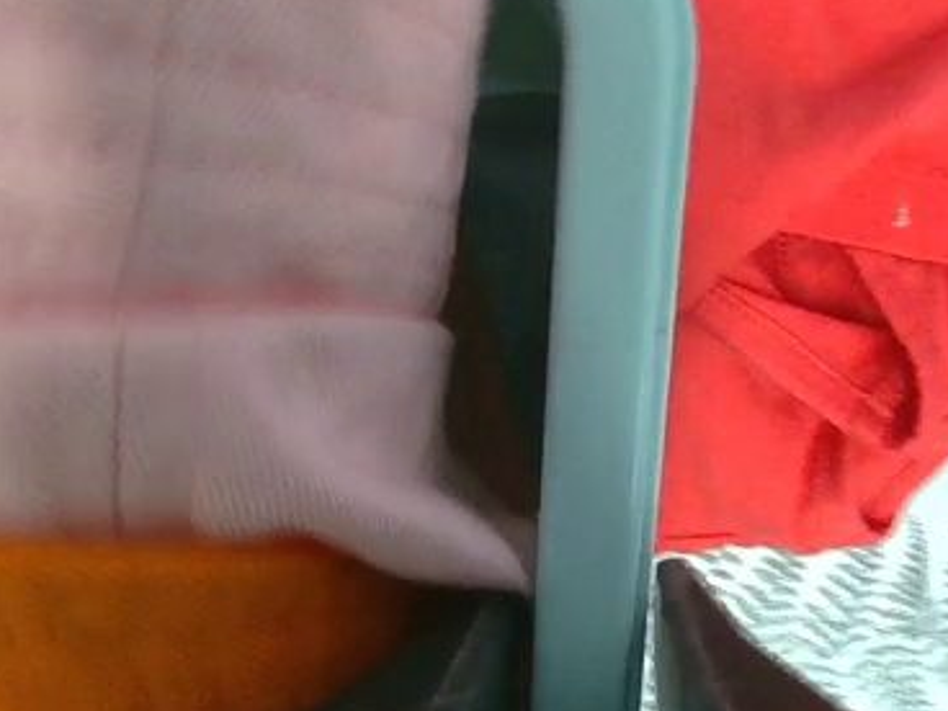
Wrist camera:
### If the gripper were to line up with the pink hat near (140, 127), would it shift left or right?
Left

### If the gripper were to line up with the orange hat near (63, 642), would it shift left or right?
Left

### Looking down the gripper's axis, how far ahead of the tips is the pink hat near (140, 127) in inches?
0.5 inches

### i need the depth for the orange hat near (63, 642)
Give it in inches.
4.1 inches

